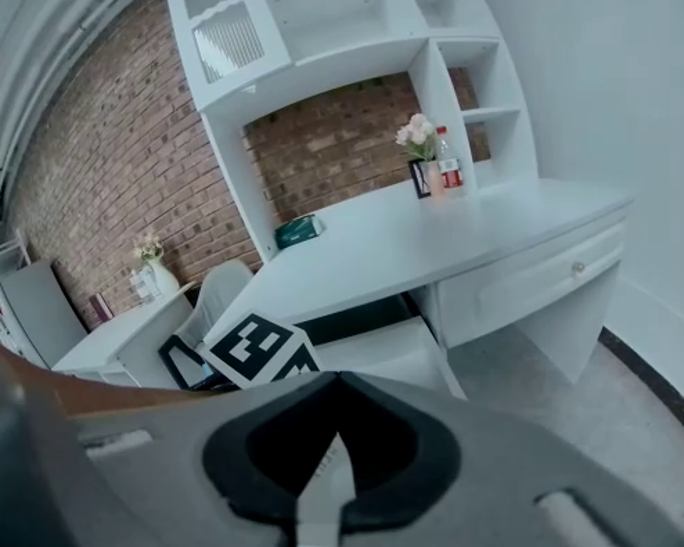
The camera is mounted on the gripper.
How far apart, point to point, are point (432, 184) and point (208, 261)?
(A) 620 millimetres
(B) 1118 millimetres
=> (B) 1118 millimetres
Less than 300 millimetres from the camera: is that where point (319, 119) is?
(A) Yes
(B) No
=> (B) No
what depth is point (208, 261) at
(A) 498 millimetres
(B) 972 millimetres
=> (B) 972 millimetres
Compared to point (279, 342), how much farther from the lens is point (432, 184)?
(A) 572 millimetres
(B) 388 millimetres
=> (A) 572 millimetres
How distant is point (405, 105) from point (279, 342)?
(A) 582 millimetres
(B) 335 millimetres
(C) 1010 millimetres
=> (C) 1010 millimetres
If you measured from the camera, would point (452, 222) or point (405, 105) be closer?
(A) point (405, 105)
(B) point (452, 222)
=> (B) point (452, 222)
